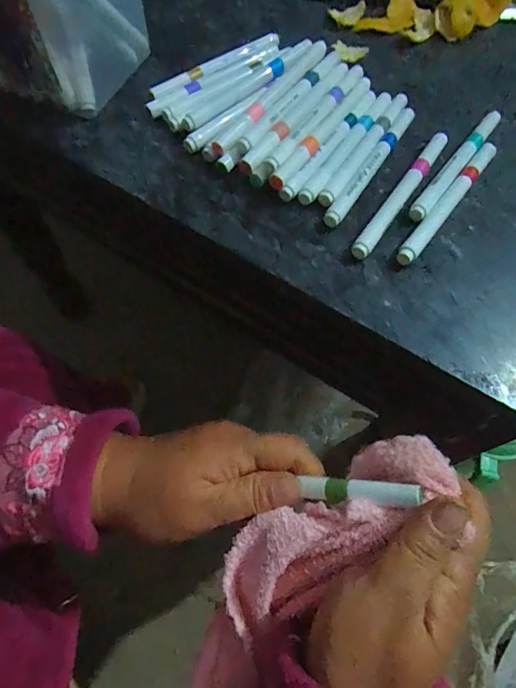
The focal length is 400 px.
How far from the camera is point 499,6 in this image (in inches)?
16.03

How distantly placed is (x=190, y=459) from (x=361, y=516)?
9.6cm

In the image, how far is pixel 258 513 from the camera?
223mm

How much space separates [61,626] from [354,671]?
224 mm

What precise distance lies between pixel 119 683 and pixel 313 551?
619mm

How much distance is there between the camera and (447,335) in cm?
24.3

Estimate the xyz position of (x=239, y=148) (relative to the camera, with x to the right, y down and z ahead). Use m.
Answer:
(-0.013, -0.140, 0.287)

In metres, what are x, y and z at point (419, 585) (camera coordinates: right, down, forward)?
(0.069, 0.104, 0.172)

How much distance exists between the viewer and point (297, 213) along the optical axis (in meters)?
0.282

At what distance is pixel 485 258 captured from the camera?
0.885 feet

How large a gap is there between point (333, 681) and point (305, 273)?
0.208 m

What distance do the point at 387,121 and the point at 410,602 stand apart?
320 millimetres

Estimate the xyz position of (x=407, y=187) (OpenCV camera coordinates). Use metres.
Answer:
(0.106, -0.112, 0.286)

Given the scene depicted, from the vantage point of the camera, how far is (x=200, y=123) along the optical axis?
11.89 inches

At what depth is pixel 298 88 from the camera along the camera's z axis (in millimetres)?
311

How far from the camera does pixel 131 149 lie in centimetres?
30.4

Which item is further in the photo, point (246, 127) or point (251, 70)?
point (251, 70)

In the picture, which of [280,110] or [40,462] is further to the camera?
[280,110]

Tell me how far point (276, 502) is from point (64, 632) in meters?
0.195

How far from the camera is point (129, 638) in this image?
65.0 cm

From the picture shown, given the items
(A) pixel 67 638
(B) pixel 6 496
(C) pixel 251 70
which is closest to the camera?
(B) pixel 6 496

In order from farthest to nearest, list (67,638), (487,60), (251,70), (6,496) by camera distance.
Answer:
(487,60) → (251,70) → (67,638) → (6,496)

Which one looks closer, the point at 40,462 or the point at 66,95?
the point at 40,462
